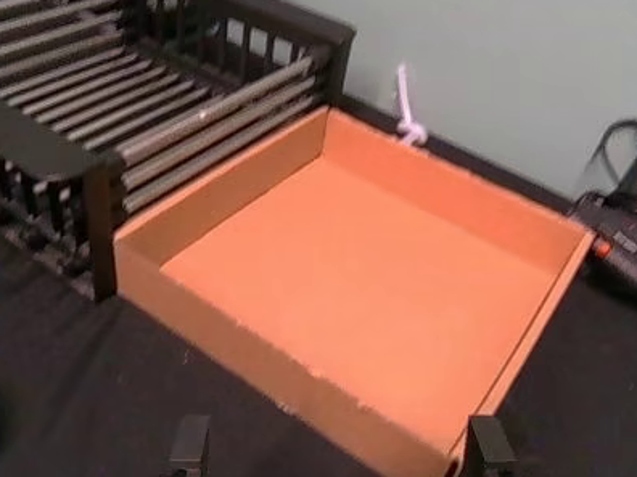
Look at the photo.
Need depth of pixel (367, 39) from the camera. Estimated at 0.530 m.
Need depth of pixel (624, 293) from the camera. Estimated at 0.386 m.
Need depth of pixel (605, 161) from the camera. Estimated at 0.452 m.
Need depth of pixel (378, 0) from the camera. Estimated at 0.508 m.
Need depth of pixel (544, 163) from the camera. Estimated at 0.484 m.
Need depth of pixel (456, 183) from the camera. Estimated at 0.416 m.
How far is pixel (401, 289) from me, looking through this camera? Its depth is about 0.372 m.
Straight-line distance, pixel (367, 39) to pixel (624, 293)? Somewhere around 0.287 m.
